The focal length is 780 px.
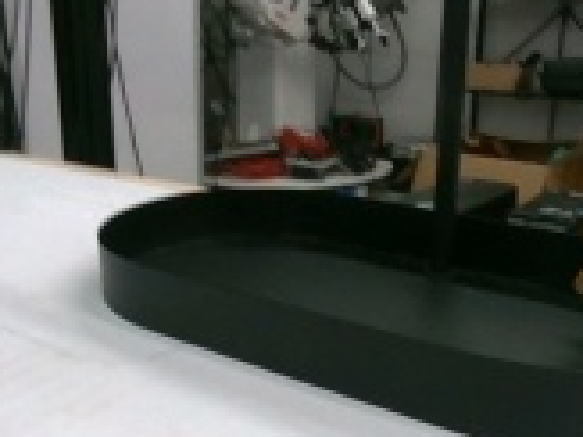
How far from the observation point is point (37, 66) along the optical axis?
68.94 inches

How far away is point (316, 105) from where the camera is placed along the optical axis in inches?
141.82

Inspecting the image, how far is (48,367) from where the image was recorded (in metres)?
0.297

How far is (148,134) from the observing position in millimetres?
2463

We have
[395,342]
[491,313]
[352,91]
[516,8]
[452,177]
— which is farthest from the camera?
[352,91]

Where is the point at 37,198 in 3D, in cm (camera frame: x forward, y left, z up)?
(58.0, 18.9, 1.4)

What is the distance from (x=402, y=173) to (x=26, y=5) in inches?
75.74

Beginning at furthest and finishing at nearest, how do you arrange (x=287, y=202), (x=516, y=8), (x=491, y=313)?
(x=516, y=8)
(x=287, y=202)
(x=491, y=313)

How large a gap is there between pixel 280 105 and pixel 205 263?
2.857 m

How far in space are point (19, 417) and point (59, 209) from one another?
0.307m

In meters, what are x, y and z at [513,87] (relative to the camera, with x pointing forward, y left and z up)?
(3.140, -0.870, 0.506)

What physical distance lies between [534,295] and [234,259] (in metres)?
0.158

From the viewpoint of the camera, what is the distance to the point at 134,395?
0.894ft

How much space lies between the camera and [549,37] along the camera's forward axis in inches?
127.50

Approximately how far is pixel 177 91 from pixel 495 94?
1.385m

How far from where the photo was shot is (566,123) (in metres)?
3.078

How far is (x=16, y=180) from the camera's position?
0.636 m

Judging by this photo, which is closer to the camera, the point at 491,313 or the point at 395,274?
the point at 491,313

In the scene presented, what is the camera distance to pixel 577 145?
2662 millimetres

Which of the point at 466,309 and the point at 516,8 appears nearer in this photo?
the point at 466,309

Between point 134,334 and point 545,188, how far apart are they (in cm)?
231.9

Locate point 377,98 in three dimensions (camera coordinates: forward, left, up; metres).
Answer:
(3.561, -0.383, 0.527)

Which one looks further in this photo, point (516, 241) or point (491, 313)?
point (516, 241)
